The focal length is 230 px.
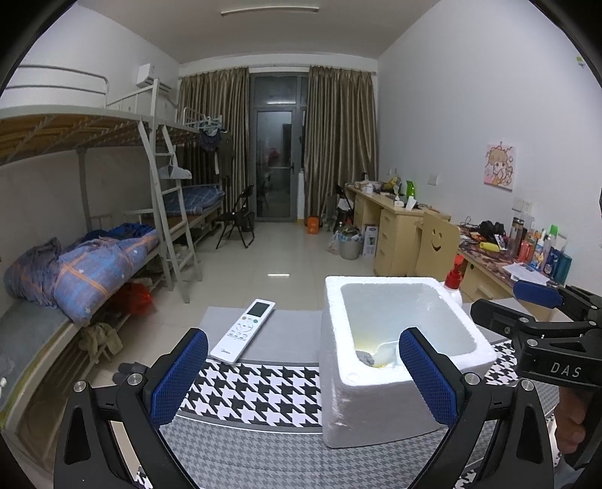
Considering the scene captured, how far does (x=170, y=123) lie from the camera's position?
1548mm

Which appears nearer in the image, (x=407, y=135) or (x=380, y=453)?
(x=380, y=453)

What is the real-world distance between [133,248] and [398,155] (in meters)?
3.087

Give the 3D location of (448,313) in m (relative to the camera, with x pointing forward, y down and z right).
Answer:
(0.251, 0.066, 0.187)

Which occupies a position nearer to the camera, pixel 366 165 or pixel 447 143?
pixel 447 143

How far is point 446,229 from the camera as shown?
1.024 meters

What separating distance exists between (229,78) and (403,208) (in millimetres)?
3357

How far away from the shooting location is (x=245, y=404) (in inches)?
11.20

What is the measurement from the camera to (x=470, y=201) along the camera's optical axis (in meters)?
1.435

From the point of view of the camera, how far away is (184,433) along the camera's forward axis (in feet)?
0.722

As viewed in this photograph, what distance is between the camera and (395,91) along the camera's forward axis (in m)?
2.401

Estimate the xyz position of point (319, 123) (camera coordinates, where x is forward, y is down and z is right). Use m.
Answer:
(3.165, -2.166, 0.257)

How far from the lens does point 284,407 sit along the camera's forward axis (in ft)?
0.939

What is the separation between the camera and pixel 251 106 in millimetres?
3119

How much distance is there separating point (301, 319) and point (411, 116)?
2.846 metres

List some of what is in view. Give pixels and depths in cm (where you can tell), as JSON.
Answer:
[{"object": "sock", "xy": [364, 356]}, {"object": "remote", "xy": [243, 329], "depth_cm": 41.0}]

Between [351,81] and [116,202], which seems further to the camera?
[351,81]

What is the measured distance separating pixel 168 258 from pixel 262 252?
1177 mm
